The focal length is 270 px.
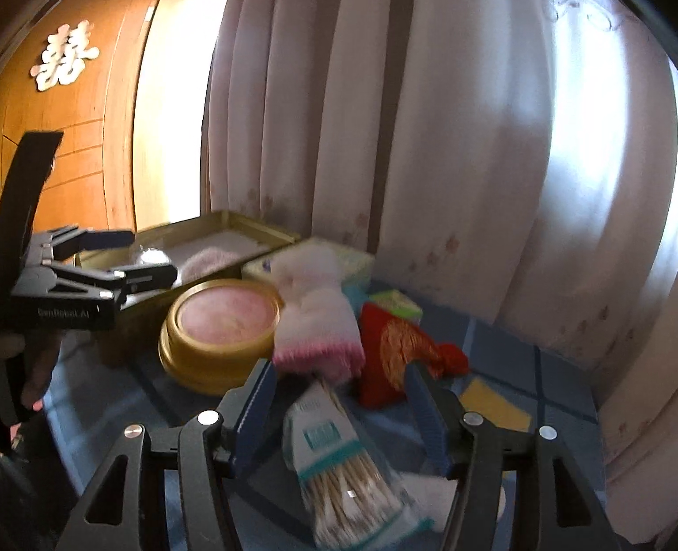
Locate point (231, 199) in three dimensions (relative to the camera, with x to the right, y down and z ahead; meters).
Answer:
(-0.203, -0.147, 0.474)

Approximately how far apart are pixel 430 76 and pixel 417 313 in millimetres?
279

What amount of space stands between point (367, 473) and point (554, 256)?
310mm

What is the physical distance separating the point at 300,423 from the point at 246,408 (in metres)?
0.067

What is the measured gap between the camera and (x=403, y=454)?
15.7 cm

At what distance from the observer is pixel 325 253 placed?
208 millimetres

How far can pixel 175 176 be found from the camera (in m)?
1.074

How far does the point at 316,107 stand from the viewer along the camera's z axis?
33.7cm

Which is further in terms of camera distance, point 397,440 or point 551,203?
point 551,203

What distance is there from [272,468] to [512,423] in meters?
0.168

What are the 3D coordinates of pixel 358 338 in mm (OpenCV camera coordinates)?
(12, 39, 166)

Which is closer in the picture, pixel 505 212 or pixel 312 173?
pixel 505 212

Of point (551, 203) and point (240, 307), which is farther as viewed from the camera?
point (551, 203)

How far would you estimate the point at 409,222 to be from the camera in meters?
0.340

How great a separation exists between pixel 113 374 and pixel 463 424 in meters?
0.257

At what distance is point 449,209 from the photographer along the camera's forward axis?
0.989ft

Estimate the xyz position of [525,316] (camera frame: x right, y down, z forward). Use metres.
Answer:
(0.250, 0.050, 0.297)

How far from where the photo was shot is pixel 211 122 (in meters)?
0.405

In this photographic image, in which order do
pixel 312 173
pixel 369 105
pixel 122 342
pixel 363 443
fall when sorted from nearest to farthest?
pixel 363 443, pixel 122 342, pixel 369 105, pixel 312 173

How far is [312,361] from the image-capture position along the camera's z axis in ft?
0.518

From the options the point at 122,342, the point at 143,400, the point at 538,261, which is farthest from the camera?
the point at 538,261

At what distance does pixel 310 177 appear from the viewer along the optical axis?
15.35 inches

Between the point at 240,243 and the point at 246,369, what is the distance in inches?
11.67
